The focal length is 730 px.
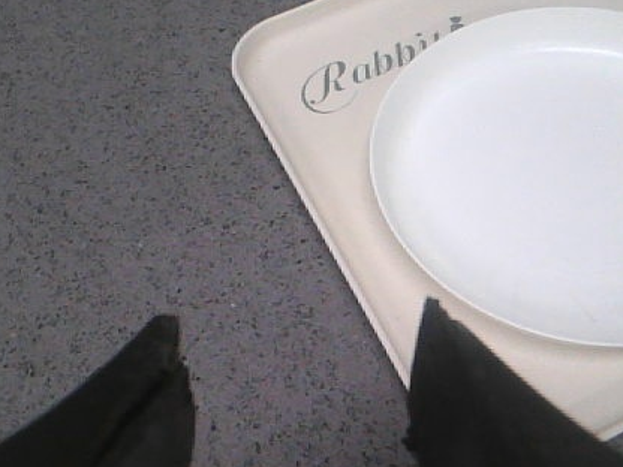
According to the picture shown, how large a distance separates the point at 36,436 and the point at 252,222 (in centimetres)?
26.7

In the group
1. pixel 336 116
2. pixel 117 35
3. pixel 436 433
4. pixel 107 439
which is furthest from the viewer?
pixel 117 35

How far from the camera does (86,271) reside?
34.0 cm

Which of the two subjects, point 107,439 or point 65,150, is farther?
point 65,150

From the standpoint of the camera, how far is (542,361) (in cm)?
29.6

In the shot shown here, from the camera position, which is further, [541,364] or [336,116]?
[336,116]

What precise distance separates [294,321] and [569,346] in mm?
112

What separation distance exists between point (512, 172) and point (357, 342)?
110mm

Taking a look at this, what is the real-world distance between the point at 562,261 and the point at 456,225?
4.7 centimetres

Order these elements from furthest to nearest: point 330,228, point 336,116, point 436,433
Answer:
point 336,116
point 330,228
point 436,433

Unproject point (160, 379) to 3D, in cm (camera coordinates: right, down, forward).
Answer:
(-2.0, 1.9, 9.9)

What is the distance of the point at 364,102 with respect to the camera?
0.376 metres

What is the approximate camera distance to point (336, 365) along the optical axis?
0.305 meters

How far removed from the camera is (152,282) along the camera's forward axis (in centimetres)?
33.4

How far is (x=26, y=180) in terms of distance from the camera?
0.372 metres

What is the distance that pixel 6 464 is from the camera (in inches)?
2.97

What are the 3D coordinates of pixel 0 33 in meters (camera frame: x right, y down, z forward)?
(-0.186, -0.119, 0.435)

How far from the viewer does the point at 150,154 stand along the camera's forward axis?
37.3 centimetres

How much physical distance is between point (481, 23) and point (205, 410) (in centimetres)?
23.1

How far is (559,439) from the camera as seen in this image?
0.274ft

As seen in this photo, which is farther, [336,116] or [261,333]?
[336,116]

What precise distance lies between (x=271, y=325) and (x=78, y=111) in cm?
17.0

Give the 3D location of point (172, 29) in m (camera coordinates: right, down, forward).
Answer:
(-0.081, -0.119, 0.423)
